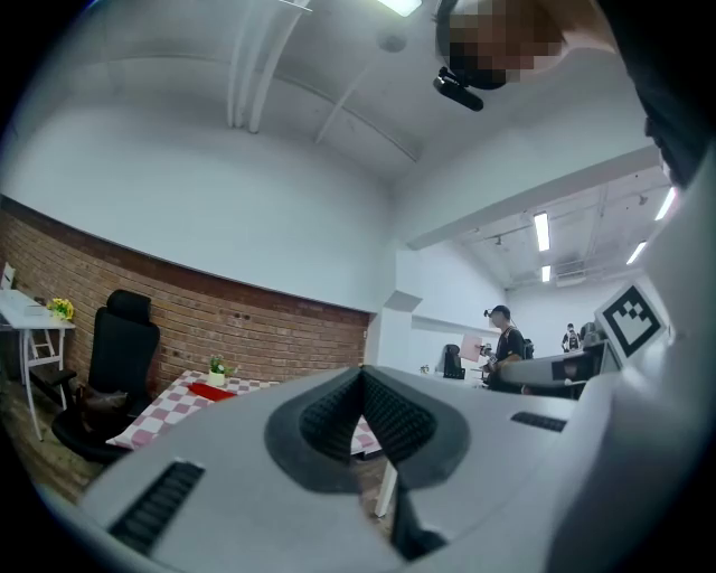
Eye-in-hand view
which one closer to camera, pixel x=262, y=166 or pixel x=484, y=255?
pixel x=262, y=166
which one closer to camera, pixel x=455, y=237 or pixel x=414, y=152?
pixel x=414, y=152
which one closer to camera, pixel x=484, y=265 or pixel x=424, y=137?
pixel x=424, y=137
